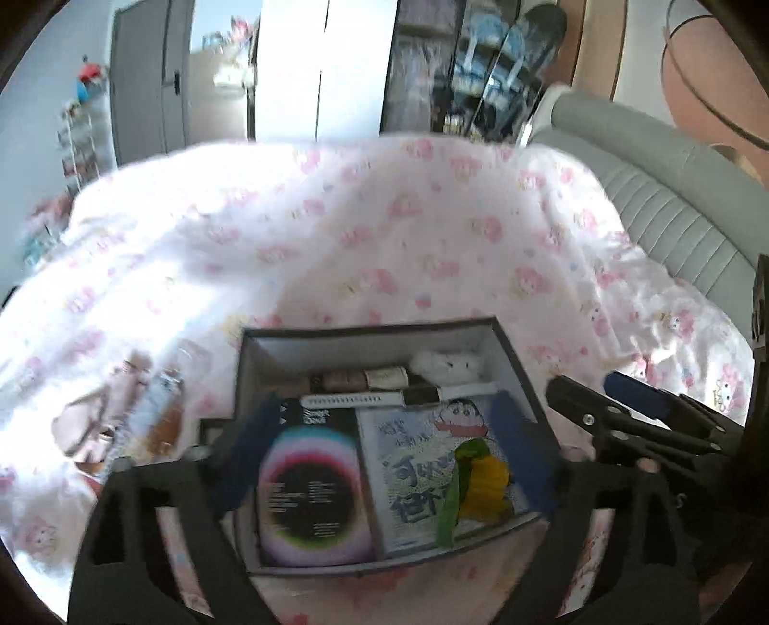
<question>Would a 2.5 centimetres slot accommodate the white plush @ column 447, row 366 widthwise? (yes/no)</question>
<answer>No.</answer>
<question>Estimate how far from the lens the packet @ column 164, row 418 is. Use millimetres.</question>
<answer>276</answer>
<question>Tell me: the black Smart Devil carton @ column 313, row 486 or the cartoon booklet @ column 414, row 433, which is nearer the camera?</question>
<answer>black Smart Devil carton</answer>
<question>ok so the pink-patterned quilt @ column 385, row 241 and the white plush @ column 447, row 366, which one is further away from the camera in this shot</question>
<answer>pink-patterned quilt</answer>
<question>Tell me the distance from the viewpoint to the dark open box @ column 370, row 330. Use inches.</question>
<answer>12.5</answer>
